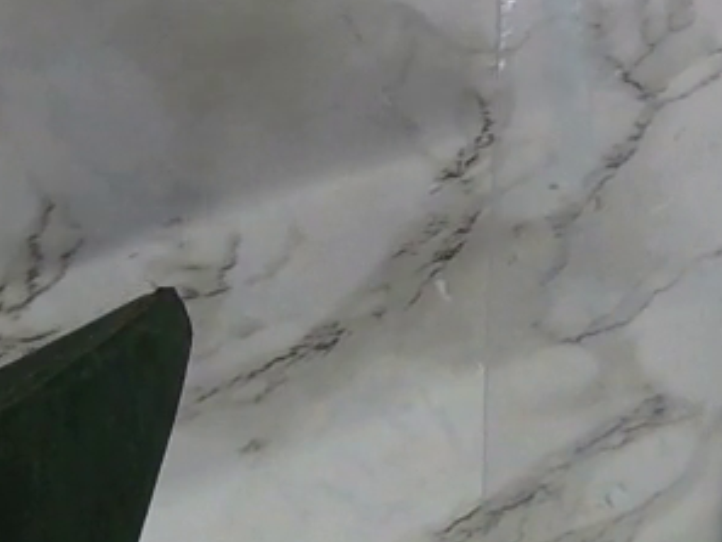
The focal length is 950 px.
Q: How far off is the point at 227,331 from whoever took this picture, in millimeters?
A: 190
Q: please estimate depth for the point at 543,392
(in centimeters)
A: 22.5
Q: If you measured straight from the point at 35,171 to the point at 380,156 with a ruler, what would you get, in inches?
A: 2.3
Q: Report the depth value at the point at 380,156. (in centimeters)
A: 17.8
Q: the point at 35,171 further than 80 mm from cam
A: Yes
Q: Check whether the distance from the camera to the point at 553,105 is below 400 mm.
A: Yes
